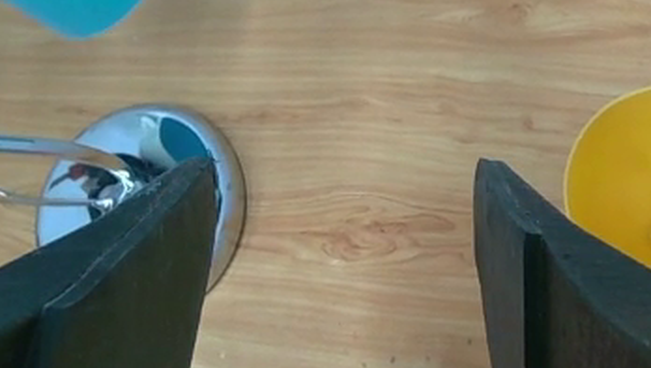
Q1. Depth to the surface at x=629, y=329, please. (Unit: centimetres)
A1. 7.2 cm from the camera.

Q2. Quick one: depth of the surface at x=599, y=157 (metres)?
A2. Looks like 0.326 m.

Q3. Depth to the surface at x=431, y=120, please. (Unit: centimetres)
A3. The camera is 50.5 cm from the surface at x=431, y=120.

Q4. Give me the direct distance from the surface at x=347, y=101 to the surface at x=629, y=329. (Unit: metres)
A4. About 0.460 m.

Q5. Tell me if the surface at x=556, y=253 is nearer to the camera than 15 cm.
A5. Yes.

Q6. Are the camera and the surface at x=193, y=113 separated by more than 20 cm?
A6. Yes.

